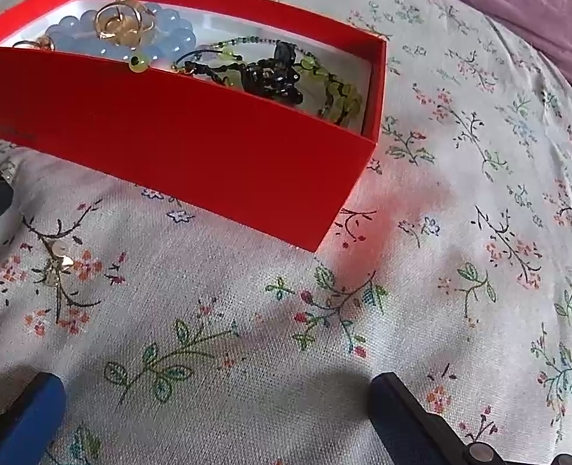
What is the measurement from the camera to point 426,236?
6.11 inches

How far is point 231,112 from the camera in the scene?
0.101 meters

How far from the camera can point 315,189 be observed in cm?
11.6

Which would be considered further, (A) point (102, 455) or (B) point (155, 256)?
(B) point (155, 256)

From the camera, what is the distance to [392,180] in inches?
7.00

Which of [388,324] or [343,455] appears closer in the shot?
[343,455]

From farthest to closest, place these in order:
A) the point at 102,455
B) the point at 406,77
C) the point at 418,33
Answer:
1. the point at 418,33
2. the point at 406,77
3. the point at 102,455

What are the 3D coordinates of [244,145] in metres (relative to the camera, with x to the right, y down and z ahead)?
(-0.012, -0.027, 0.110)

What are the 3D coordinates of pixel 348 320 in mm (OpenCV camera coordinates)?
(22, 29, 121)

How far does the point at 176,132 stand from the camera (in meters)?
0.112

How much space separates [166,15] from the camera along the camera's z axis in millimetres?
146

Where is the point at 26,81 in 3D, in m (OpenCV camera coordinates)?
(-0.097, -0.064, 0.106)

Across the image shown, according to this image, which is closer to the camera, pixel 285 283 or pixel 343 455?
pixel 343 455

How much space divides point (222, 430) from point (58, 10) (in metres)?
0.219

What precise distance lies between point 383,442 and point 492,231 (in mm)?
128

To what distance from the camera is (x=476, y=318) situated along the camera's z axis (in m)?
0.134

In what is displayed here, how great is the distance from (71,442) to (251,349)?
0.212 ft

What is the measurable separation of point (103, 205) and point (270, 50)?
100 millimetres

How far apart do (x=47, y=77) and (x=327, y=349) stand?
0.454 ft

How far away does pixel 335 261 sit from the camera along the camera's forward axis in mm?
141

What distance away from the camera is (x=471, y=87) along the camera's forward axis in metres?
0.255

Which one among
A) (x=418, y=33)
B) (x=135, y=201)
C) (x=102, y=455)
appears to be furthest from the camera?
(x=418, y=33)

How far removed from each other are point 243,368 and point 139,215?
0.068m
